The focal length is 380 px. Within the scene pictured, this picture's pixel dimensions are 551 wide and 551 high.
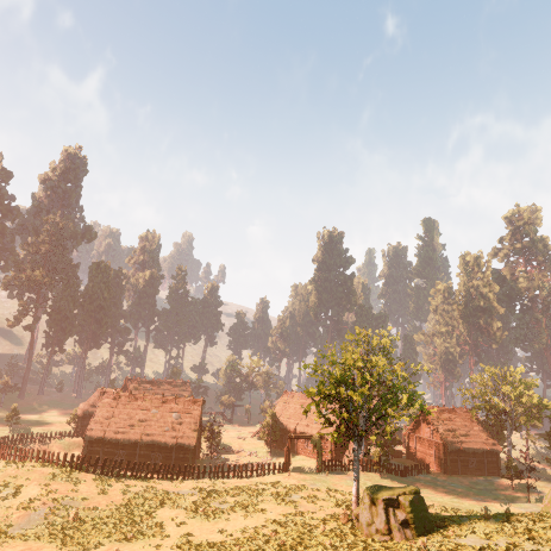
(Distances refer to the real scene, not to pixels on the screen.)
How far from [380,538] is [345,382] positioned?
880 cm

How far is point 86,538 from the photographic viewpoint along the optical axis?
69.5 ft

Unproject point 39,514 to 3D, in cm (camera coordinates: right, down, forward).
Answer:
(-1457, 1475, 2240)

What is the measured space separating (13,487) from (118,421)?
18.2 m

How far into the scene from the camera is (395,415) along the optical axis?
23.2 meters

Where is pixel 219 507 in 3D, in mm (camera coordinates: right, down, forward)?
(-4144, 16691, 27059)

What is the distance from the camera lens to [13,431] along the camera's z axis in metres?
48.7

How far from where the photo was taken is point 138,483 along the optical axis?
30315 mm

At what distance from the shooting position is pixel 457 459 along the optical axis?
5092cm

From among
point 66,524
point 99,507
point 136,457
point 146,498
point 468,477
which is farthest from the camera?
point 468,477

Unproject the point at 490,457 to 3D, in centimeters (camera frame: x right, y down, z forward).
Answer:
(2806, 2412, 5237)

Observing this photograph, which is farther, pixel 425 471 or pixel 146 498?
pixel 425 471

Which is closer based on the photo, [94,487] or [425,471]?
[94,487]

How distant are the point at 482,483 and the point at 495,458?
701cm

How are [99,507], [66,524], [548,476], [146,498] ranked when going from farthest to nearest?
[548,476] > [146,498] > [99,507] > [66,524]

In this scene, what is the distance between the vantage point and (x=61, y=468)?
95.1 feet

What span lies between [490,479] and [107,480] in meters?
46.3

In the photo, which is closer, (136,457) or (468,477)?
(136,457)

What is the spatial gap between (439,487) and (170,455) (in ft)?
98.6

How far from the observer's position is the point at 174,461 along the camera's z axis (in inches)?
1646

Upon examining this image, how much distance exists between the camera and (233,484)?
3336 centimetres

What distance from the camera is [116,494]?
89.8 ft

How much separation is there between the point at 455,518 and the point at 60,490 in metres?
25.7
